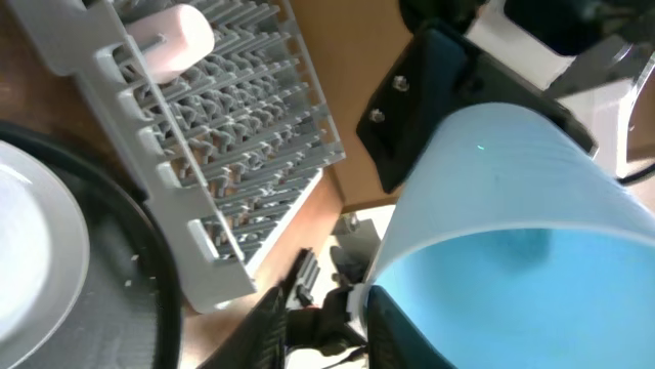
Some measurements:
Depth-wise, along the approach, the plate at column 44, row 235 lies in front of the fingers by 0.172 metres.
Seen from the wrist camera, the plate is offset from the fingertips by 0.252 metres left.
